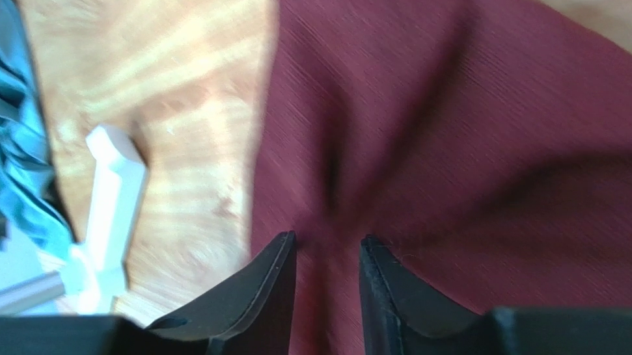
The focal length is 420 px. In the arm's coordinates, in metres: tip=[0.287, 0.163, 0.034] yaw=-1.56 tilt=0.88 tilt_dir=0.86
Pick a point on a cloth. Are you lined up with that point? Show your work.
Cloth: at (478, 138)
Going straight down, the gripper lands at: (348, 230)
Error right in the image ≈ 0.045 m
Error up in the image ≈ 0.042 m
Image right, in the arm's axes = (cos(yaw), sin(yaw)) = (cos(-1.56), sin(-1.56)) = (0.011, -1.000)
Image up, in the arm's axes = (-sin(yaw), cos(yaw)) = (1.000, 0.011)
Move = error right × image right + error up × image up = 0.045 × (0.011, -1.000) + 0.042 × (1.000, 0.011) = (0.042, -0.045) m
Target = tip + move = (0.287, 0.163) + (0.042, -0.045) = (0.329, 0.118) m
Length of the move = √(0.042² + (-0.045)²) = 0.062 m
Lined up (within 0.02 m)? 0.062 ≥ 0.02, so no
